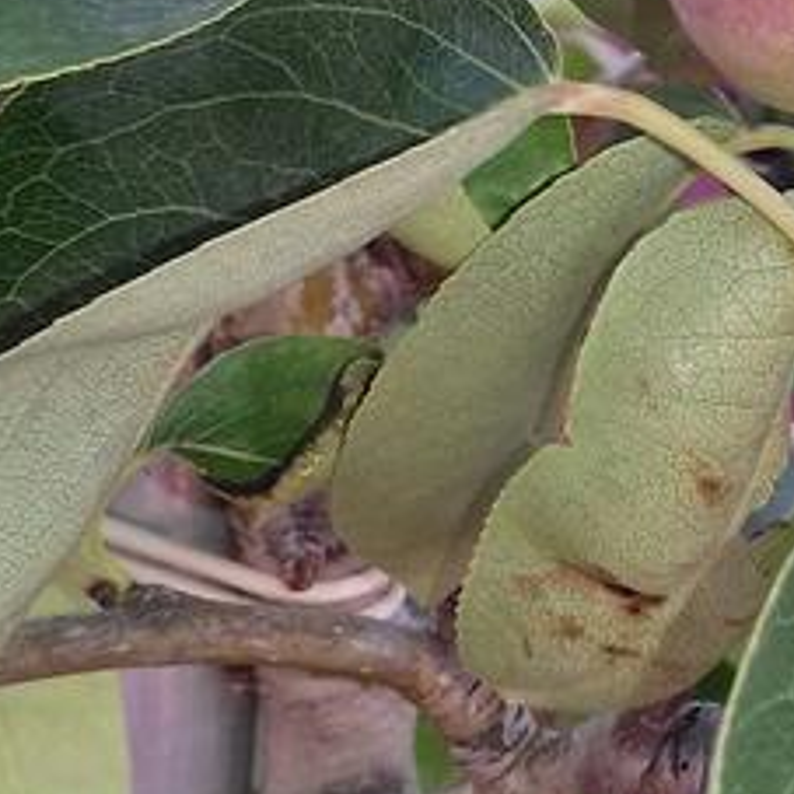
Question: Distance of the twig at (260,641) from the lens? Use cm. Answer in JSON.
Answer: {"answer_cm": 39.9}

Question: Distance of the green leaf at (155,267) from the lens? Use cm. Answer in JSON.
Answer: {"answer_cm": 31.7}

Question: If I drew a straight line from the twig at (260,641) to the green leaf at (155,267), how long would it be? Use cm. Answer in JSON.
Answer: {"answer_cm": 9.1}

